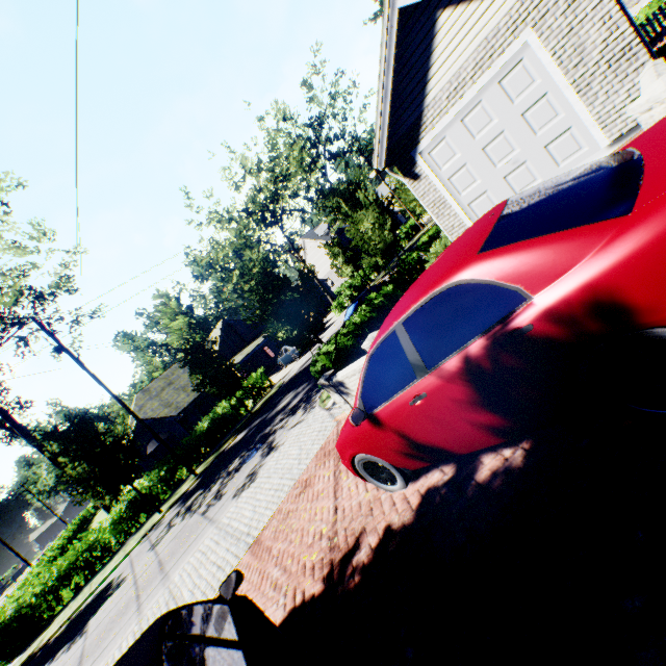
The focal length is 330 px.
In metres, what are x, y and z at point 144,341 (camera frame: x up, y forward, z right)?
(-2.12, 79.75, -45.23)

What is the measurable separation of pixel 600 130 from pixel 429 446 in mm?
8357

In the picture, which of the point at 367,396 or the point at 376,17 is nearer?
the point at 367,396

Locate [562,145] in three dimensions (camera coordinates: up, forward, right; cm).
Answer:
(438, 776, 535)

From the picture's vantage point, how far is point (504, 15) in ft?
23.0

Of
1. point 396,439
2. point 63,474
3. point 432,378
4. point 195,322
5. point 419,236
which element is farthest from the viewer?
point 195,322

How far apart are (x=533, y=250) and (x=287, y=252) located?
110 feet

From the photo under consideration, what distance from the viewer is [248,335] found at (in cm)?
3753

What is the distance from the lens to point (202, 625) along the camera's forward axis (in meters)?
2.25

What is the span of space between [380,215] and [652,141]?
15.7 metres

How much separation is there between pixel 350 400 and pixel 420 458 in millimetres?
5434

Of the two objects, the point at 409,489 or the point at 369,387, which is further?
the point at 409,489

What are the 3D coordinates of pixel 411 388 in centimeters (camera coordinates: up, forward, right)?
(-51, 305, 72)

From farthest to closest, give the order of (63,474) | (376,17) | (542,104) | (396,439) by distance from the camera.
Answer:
(376,17), (63,474), (542,104), (396,439)

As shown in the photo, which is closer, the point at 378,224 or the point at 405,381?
the point at 405,381

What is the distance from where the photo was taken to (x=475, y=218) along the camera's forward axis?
9.78 meters

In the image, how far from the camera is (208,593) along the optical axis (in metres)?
7.34

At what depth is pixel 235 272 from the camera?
526 inches

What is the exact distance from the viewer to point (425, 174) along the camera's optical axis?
385 inches

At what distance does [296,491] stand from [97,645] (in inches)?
310

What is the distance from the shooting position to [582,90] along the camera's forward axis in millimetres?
7027

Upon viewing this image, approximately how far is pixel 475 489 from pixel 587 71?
8726 mm

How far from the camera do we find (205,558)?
8.84 metres
